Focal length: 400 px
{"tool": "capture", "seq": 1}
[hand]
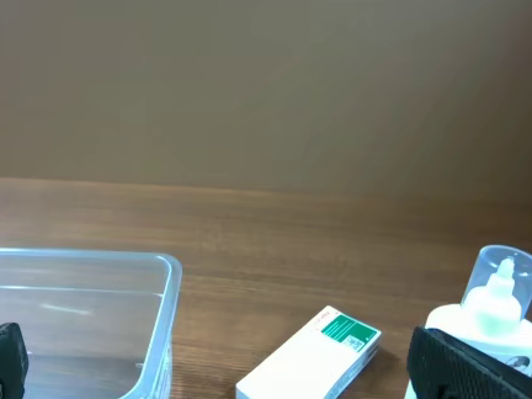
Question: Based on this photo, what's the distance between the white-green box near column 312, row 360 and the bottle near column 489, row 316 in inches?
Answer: ~4.9 in

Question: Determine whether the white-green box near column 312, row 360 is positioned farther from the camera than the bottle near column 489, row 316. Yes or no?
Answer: Yes

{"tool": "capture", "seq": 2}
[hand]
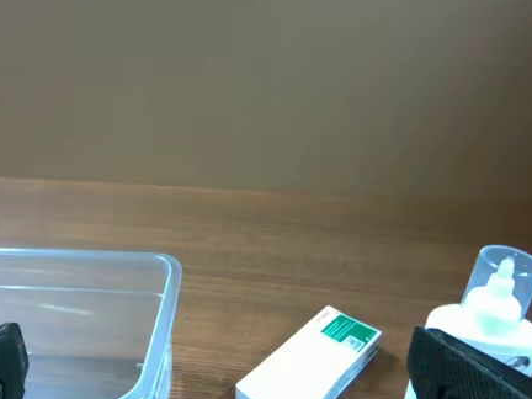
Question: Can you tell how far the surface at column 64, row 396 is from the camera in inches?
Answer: 11.1 in.

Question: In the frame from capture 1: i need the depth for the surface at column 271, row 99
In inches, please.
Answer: I'd say 22.8 in.

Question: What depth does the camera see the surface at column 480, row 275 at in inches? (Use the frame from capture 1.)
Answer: Roughly 9.4 in.

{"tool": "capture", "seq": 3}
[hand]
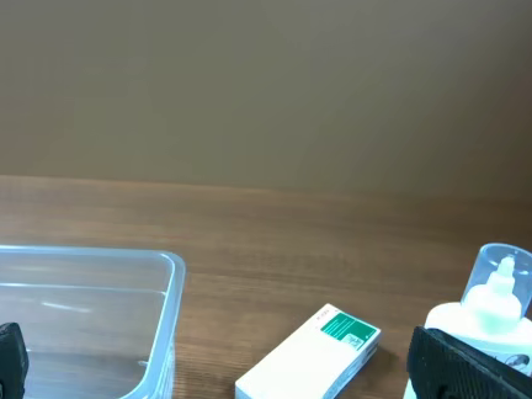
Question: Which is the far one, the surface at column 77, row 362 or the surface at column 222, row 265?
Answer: The farther one is the surface at column 222, row 265.

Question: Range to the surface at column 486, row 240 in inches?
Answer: I'd estimate 20.9 in.

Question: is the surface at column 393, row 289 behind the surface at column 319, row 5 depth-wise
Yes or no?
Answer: No

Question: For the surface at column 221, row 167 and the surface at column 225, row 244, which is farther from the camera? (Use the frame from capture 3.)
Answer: The surface at column 221, row 167 is deeper.

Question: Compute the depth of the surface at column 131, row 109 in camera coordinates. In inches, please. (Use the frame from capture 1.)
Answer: I'd estimate 23.2 in.

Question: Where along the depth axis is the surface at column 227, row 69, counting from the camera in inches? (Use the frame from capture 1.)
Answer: 22.1 in, roughly.

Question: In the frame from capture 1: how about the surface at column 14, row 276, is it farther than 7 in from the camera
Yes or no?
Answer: Yes

